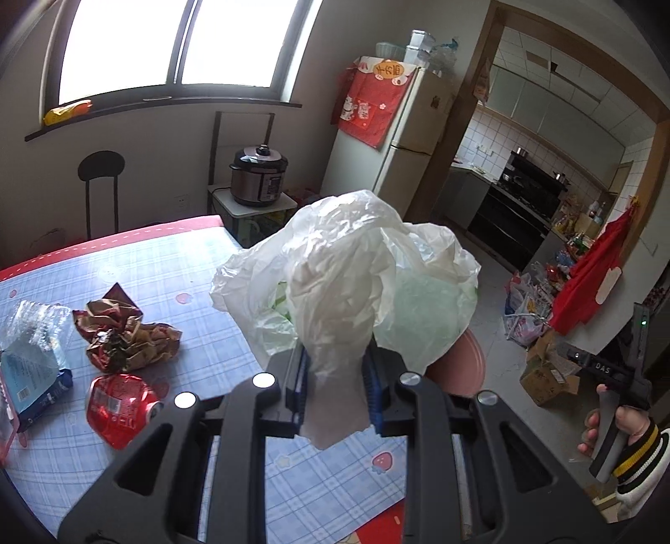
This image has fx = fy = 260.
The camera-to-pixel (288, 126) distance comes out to one hundred forty-four centimetres.
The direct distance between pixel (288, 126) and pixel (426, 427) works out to one hundred seventy-one centimetres.
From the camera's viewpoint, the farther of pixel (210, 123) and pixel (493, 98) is pixel (493, 98).
